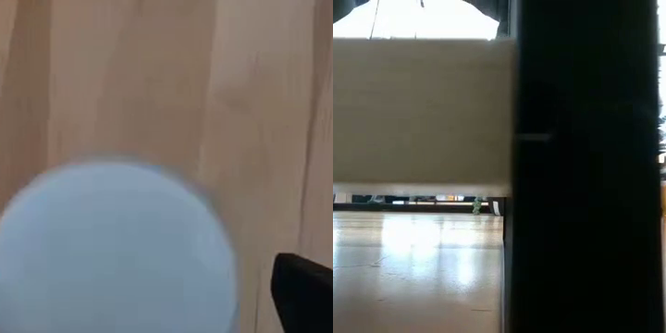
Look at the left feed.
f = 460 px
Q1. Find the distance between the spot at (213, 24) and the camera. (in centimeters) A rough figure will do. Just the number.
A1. 22

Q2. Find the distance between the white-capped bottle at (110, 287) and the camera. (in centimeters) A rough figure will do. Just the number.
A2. 8

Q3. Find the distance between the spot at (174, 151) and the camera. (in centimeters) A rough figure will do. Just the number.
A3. 21

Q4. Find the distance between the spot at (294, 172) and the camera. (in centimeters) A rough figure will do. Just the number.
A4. 21

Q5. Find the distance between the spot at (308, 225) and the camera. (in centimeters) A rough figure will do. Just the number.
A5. 21

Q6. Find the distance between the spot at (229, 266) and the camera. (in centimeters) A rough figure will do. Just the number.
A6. 9

